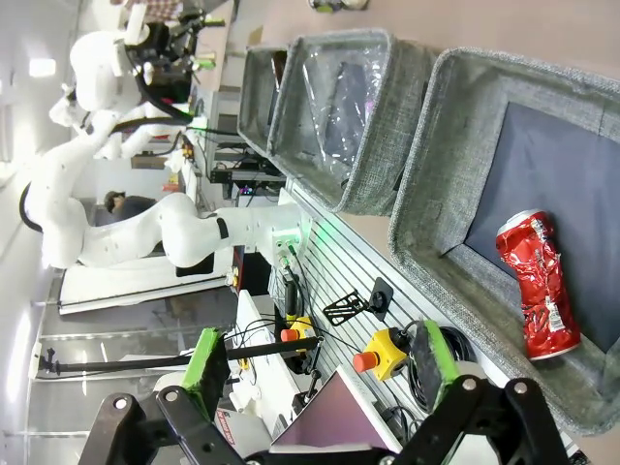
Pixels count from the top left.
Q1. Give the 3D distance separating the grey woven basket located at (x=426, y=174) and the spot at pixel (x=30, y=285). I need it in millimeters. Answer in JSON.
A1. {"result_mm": 4168}

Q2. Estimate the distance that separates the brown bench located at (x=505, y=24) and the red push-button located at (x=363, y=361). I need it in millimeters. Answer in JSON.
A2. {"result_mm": 591}

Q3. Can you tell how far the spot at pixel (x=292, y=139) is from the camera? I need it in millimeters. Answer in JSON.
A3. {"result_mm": 621}

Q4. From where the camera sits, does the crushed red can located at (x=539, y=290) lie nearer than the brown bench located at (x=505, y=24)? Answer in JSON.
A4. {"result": true}

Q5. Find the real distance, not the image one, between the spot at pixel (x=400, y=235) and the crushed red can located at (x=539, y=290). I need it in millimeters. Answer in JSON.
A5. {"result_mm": 156}

